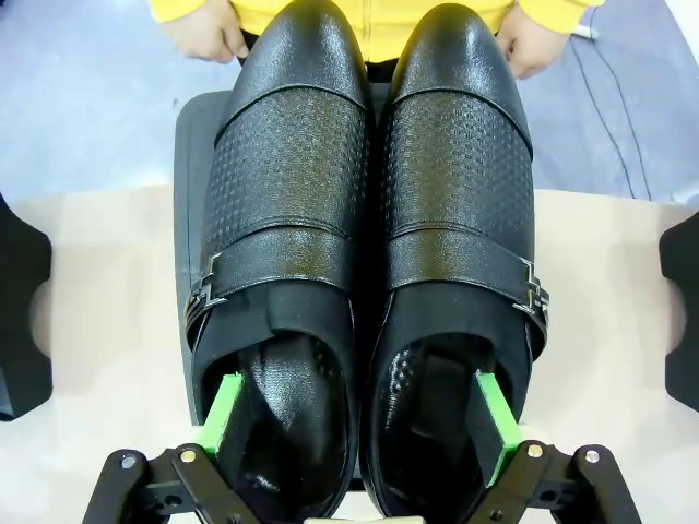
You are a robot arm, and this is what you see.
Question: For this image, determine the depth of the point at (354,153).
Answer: Around 147mm

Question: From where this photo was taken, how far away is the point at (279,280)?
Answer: Around 118mm

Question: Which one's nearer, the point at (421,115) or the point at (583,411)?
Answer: The point at (421,115)

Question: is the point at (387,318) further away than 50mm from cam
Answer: Yes

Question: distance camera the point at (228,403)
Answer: Around 109mm

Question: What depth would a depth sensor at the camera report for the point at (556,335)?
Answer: Around 300mm

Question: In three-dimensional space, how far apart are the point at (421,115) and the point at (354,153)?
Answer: Around 33mm

